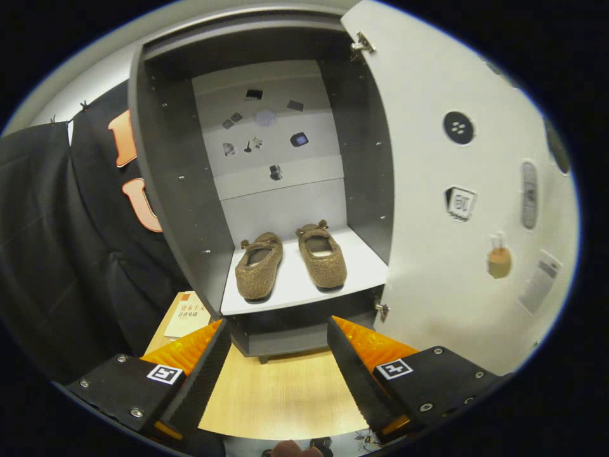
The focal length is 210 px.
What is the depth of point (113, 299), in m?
0.740
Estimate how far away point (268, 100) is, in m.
0.400
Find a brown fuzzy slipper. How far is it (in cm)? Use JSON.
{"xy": [321, 251], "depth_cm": 39.4}
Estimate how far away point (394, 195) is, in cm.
29.0
